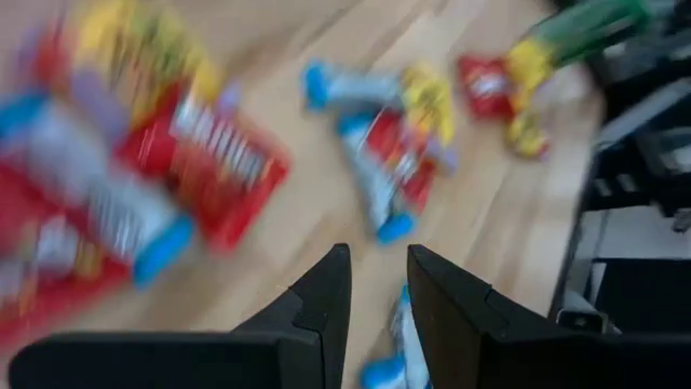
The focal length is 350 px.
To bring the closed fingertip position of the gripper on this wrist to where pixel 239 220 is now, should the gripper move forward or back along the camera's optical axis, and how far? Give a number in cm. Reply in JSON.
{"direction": "forward", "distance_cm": 8.4}

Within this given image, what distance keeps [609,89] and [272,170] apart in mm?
620

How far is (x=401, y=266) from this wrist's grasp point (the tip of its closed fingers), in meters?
0.161

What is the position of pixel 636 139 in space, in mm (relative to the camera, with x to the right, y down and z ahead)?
(496, -100, 596)

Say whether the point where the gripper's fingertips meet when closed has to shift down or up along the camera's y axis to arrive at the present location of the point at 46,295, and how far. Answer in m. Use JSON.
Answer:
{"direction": "down", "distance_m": 0.021}

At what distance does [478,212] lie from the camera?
330mm

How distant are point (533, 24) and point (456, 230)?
13.53 inches

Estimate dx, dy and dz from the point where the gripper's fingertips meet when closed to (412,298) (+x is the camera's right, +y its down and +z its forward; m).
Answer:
(0.008, 0.009, -0.010)

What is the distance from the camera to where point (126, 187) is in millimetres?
160

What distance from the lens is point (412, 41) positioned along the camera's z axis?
12.38 inches

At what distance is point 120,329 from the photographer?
0.162m

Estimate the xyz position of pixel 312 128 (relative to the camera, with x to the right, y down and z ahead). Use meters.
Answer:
(-0.025, -0.048, 0.239)

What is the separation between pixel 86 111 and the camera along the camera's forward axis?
0.157 metres

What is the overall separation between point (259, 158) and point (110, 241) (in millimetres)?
86

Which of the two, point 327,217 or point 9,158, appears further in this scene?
point 327,217

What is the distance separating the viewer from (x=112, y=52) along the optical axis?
0.525 ft

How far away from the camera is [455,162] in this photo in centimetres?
31.8

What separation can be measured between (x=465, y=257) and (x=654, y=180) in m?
0.552

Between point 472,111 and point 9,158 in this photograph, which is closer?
point 9,158

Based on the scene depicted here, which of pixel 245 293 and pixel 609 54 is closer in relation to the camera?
pixel 245 293

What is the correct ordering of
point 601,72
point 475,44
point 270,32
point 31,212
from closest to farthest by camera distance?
point 31,212 → point 270,32 → point 475,44 → point 601,72

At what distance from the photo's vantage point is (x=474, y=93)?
0.344 m

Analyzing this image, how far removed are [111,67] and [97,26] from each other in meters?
0.020

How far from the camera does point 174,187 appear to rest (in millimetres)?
171

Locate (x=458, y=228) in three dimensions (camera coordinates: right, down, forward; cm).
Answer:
(9.7, 2.7, 30.9)

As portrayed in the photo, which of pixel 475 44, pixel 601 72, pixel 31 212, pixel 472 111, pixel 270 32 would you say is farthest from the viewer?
pixel 601 72

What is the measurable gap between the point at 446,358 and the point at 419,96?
9.89 inches
